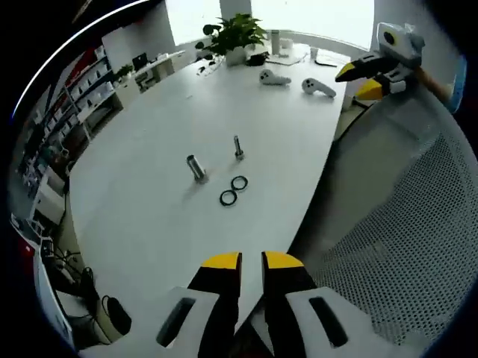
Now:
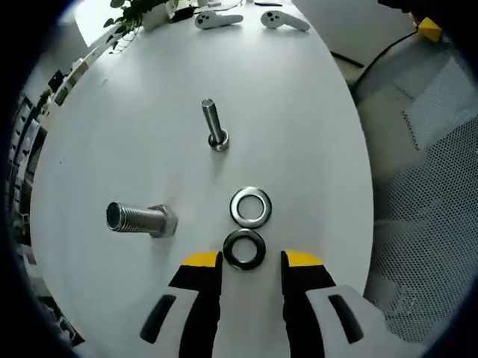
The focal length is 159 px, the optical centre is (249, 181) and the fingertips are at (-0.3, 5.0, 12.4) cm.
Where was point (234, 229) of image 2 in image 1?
[229, 188]
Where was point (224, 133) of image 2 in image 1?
[242, 151]
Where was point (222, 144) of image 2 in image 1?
[239, 156]
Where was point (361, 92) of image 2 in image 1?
[342, 146]
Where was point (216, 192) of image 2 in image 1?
[229, 174]
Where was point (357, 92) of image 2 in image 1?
[339, 146]
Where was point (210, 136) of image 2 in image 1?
[236, 151]
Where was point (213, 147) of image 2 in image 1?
[236, 156]
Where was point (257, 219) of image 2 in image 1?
[239, 187]
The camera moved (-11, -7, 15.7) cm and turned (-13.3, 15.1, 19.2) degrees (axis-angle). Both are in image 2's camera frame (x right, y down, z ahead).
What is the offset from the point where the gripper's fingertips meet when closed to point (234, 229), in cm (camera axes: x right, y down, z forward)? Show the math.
In image 1: (229, 188)
Lens distortion: small
Corrected for the turn = (229, 188) rotated by (13.3, -15.1, -19.2) degrees = (181, 165)
Disparity in y = 165 - 229 = -64 px
Pixels from centre = 165 - 181 = -16 px
Depth = (focal length * move down - pixels from centre * move ahead) / disparity = (159 * (-7) - (-16) * 15.7) / (-64) = (-1113 - (-251.2)) / (-64) = -861.8 / (-64) = 13.5 cm
Right of the camera ≈ -1.2 cm
Down from the camera ≈ 4.2 cm
From the fingertips = (right, down, depth) - fingertips = (-1.2, 4.2, 13.5) - (-0.3, 5.0, 12.4) = (-0.9, -0.8, 1.1) cm
Would the fingertips close on that exact spot? maybe
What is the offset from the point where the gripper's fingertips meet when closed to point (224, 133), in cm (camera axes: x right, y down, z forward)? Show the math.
In image 1: (242, 151)
Lens distortion: small
Corrected for the turn = (242, 151) rotated by (13.3, -15.1, -19.2) degrees = (179, 120)
Disparity in x = 179 - 224 = -45 px
Pixels from centre = 179 - 249 = -70 px
Depth = (focal length * move right - pixels from centre * move ahead) / disparity = (159 * (-11) - (-70) * 15.7) / (-45) = (-1749 - (-1099)) / (-45) = -650 / (-45) = 14.4 cm
Right of the camera ≈ -2.3 cm
Down from the camera ≈ -4.5 cm
From the fingertips = (right, down, depth) - fingertips = (-2.3, -4.5, 14.4) - (-0.3, 5.0, 12.4) = (-2.0, -9.5, 2.0) cm
Would the fingertips close on that exact spot? no
